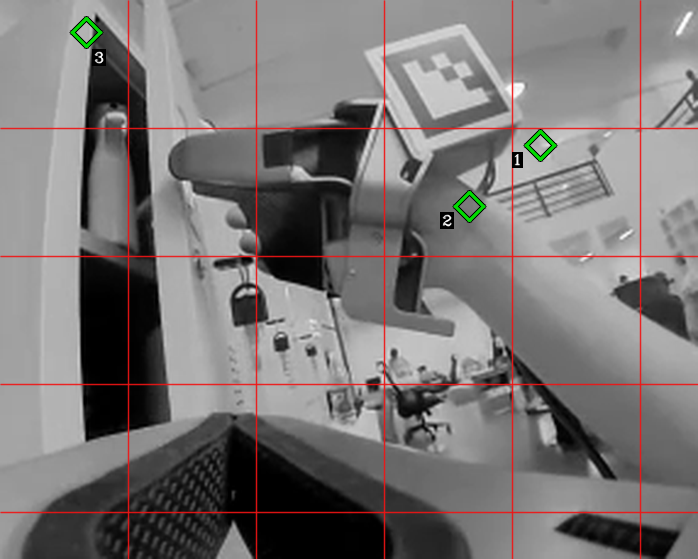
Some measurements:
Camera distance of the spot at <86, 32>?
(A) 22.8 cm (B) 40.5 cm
(A) 22.8 cm
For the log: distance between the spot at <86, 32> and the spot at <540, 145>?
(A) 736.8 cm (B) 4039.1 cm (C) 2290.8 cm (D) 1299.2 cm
(A) 736.8 cm
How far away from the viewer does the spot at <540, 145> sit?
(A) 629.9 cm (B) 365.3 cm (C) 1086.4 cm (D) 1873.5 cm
(A) 629.9 cm
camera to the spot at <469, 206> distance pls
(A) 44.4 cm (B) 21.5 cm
(B) 21.5 cm
